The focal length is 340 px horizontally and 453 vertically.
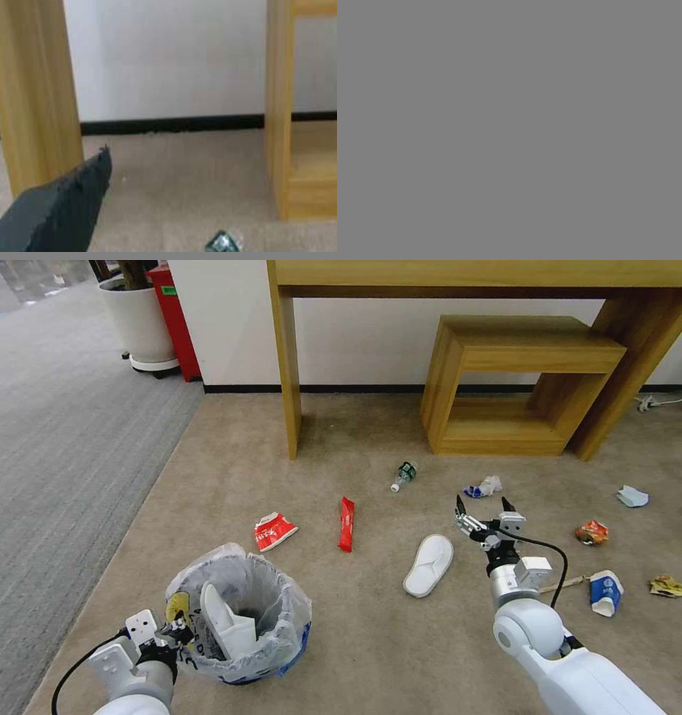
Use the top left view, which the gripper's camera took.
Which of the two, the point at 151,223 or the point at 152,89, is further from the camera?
the point at 152,89

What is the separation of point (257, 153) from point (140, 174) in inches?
16.51

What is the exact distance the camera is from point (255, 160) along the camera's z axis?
3.741ft

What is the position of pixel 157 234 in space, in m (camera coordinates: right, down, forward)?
(-0.025, 0.207, 0.857)

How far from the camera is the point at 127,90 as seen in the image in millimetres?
1445

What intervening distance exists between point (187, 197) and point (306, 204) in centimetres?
34.6

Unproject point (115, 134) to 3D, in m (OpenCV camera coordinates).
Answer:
(-0.215, 0.029, 1.476)

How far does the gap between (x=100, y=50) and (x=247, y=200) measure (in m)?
0.791

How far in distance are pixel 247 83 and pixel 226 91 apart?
88 mm

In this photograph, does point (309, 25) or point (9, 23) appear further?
point (309, 25)

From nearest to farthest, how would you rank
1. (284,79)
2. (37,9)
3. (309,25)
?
(284,79), (37,9), (309,25)

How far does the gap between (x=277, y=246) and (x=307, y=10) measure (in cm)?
41.4

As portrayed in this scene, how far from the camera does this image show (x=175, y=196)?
1.004 metres

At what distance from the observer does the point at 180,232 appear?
856 mm

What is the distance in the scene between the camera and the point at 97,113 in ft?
4.860

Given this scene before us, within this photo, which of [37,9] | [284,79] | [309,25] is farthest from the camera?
[309,25]

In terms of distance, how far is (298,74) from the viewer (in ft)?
4.347

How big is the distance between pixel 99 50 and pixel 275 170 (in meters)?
0.834

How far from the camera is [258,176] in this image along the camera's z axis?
3.423ft

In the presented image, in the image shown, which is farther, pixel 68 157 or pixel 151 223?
pixel 68 157

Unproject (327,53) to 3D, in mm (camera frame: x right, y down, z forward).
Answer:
(634, -222, 1286)

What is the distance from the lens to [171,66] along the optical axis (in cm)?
140.2

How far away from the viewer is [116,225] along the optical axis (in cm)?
91.7
